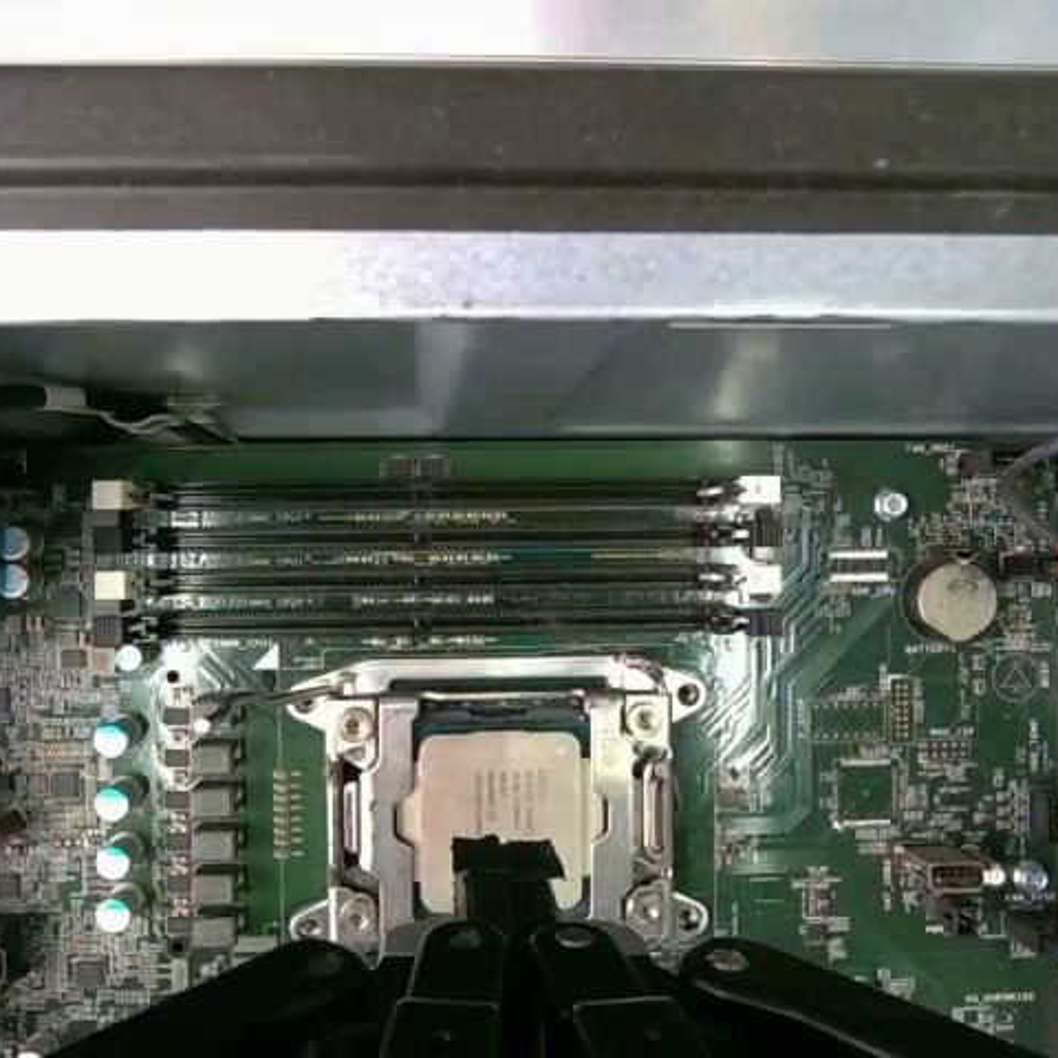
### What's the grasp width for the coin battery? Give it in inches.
1

